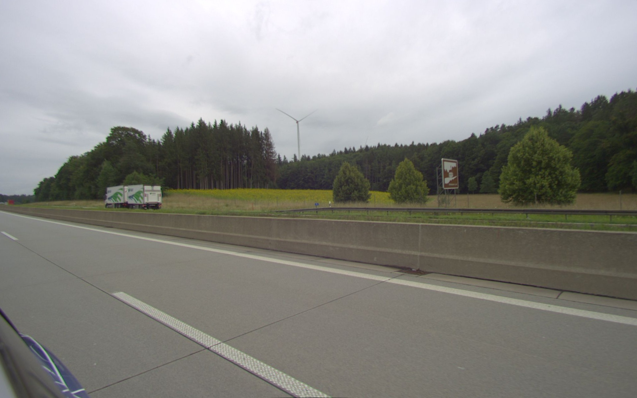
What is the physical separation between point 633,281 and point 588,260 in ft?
1.85

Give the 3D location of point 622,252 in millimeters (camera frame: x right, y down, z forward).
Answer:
(4692, 802, 5020)

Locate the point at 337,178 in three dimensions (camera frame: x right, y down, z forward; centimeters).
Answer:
(334, -260, 4633)

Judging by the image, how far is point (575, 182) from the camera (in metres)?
28.8

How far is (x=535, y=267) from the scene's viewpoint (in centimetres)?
570

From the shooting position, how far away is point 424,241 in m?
7.08

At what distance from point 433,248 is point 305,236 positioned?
12.2 ft

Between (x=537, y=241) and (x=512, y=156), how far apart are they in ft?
94.4

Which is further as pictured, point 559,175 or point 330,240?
point 559,175

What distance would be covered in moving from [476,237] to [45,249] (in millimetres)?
12760

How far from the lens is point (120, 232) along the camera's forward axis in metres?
17.2

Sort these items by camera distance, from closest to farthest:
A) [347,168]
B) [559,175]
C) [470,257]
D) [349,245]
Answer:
[470,257], [349,245], [559,175], [347,168]

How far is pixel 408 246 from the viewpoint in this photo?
24.0ft

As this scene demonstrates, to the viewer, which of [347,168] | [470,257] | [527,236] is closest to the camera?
[527,236]

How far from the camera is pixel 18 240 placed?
1410cm

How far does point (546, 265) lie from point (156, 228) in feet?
51.4

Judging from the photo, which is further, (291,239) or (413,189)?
(413,189)

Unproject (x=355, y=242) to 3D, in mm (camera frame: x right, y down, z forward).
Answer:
(1048, 1086, 8285)

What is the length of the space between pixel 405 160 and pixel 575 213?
21445 mm

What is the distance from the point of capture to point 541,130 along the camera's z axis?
29.4 metres

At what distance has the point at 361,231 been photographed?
8.17m

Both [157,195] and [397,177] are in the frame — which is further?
[157,195]

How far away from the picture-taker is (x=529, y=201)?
2998cm
